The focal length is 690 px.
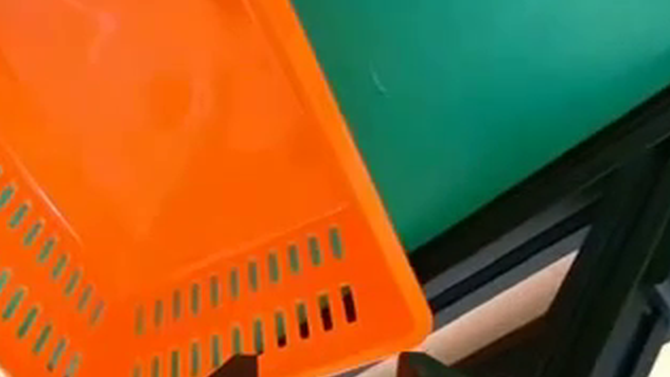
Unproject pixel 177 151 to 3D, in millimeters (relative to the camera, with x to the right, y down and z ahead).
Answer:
(-51, -12, 218)

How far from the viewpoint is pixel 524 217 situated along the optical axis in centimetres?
22.4

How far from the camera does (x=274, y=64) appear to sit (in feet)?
0.67

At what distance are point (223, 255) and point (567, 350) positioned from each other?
0.12 metres

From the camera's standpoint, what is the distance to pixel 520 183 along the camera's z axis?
22.7 centimetres

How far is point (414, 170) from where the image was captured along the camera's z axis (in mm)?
225

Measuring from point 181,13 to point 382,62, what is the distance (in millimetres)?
59

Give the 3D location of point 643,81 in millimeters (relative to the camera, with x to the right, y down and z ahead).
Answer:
(87, -30, 210)

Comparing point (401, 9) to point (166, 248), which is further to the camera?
point (166, 248)

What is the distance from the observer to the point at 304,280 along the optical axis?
0.22m

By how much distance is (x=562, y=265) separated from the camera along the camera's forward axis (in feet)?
0.77

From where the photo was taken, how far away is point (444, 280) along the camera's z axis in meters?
0.23

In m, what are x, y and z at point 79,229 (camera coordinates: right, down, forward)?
(-0.090, 0.014, 0.233)

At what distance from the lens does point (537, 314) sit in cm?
24.9

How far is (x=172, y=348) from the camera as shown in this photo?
0.23 meters

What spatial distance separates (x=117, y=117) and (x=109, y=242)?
0.05 metres

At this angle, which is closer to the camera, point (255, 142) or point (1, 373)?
point (1, 373)

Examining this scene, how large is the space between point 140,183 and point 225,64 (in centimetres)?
5.2

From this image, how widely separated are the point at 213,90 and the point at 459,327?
0.405 ft

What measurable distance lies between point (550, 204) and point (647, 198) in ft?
0.10
